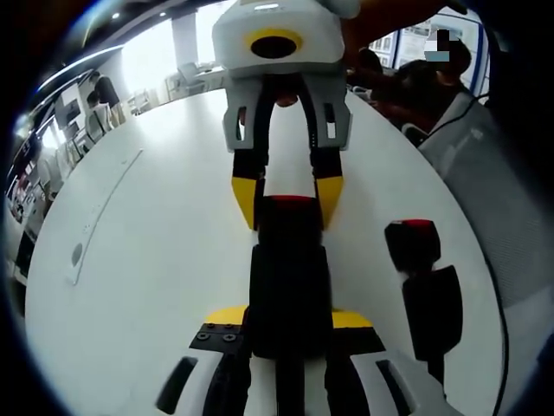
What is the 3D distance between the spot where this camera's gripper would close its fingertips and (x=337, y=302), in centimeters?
3.6

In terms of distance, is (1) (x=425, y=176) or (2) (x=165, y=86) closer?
(1) (x=425, y=176)

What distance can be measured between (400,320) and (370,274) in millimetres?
48

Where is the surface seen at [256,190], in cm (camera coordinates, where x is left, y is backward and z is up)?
(2.3, -14.4, 2.5)

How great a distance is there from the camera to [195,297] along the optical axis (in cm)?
12.2

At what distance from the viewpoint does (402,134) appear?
30.2 centimetres

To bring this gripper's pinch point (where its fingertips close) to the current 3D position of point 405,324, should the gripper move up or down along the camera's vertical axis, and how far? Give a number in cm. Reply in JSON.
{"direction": "down", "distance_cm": 2.4}

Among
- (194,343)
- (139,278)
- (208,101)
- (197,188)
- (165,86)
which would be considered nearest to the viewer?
(194,343)

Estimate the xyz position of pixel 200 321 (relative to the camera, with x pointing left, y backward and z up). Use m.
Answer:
(0.063, -0.111, -0.074)

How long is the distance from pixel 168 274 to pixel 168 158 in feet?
0.654

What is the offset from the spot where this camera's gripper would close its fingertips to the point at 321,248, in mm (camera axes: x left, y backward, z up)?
(-21, -7, 40)

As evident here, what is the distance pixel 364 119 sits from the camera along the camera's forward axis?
12.98 inches

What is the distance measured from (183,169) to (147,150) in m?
0.154

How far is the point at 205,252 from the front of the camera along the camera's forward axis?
14.6cm

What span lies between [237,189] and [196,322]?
11.0cm

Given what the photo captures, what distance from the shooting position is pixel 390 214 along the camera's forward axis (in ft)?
0.565

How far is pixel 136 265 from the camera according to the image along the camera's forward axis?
0.435ft

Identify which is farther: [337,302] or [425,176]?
[425,176]

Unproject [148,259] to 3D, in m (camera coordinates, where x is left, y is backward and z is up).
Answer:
(0.131, -0.138, -0.036)

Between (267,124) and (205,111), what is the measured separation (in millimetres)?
344

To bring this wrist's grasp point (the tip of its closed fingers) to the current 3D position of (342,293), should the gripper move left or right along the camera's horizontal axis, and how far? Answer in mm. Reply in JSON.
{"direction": "right", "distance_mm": 40}

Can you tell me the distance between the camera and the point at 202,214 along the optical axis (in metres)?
0.169

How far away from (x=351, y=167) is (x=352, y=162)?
0.042ft

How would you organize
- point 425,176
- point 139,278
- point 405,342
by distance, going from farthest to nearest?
point 425,176 > point 139,278 > point 405,342

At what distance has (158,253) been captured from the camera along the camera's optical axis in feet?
0.467

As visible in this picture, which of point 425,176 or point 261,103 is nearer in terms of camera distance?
point 261,103

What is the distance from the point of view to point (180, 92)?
251.4 centimetres
